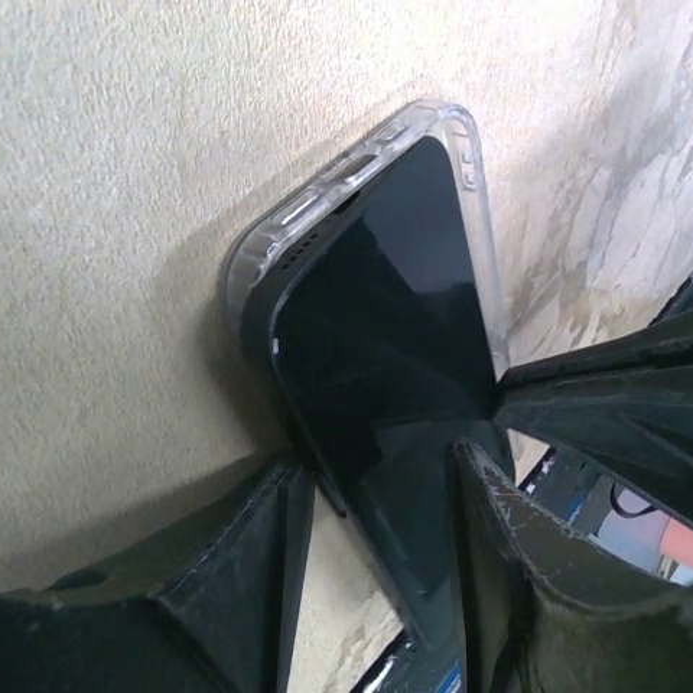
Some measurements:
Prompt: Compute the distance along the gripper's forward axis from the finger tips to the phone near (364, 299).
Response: 1.7 centimetres along the approach axis.

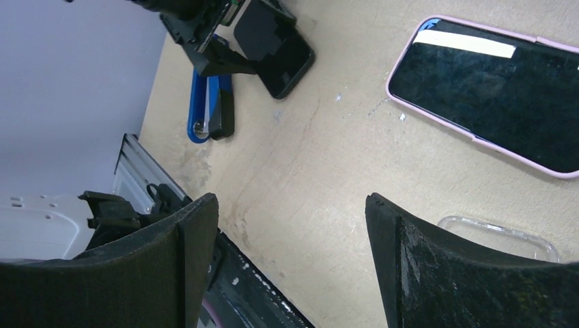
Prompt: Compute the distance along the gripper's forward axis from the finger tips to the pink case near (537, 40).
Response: 10.8 centimetres along the approach axis.

